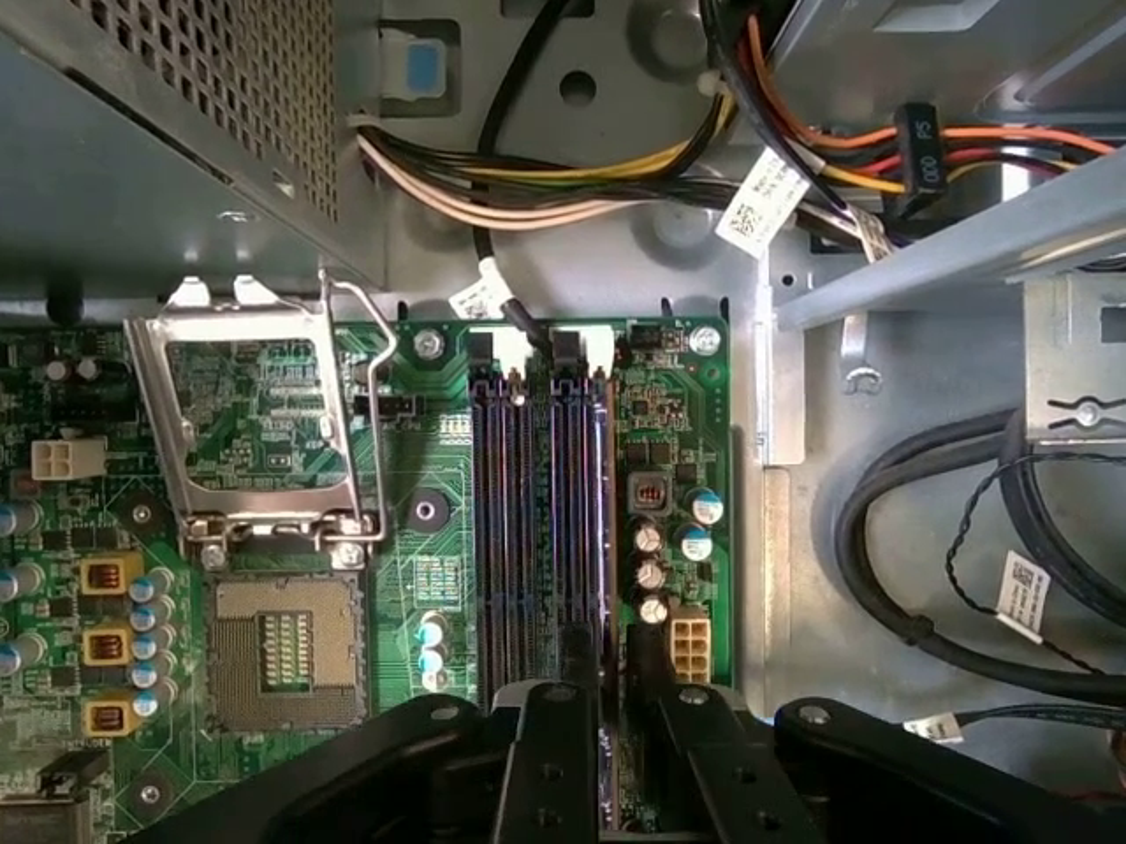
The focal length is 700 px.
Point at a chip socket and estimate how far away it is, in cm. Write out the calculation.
Pixel: (284, 633)
Endpoints: (209, 654), (362, 651)
Span in the image = √((362 - 209)² + (654 - 651)²) = 153 px
Real span ≈ 4.0 cm
Depth = focal length · real span / span in the image = 700 · 4.0 / 153 = 18.3 cm
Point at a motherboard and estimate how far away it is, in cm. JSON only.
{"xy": [553, 484], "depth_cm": 16.7}
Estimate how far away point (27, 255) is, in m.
0.140
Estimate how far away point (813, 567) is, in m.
0.198
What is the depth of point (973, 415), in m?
0.195
